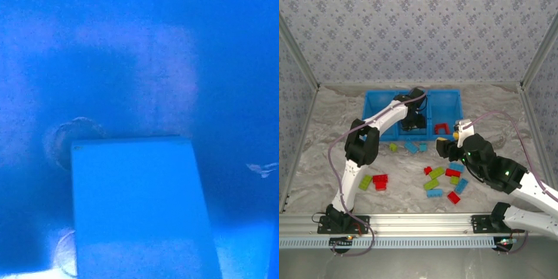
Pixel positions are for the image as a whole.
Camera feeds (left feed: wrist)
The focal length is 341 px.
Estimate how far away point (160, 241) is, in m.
0.077
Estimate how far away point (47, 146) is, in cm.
9.4
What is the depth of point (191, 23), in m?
0.091
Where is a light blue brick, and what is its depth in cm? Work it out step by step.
Pixel: (142, 236)
Opposite edges: (76, 264), (217, 257)
Span in the image = √((217 - 76)² + (264 - 257)²) = 141 px
Real span ≈ 3.1 cm
Distance from the camera = focal length × real span / span in the image = 341 × 3.1 / 141 = 7.5 cm
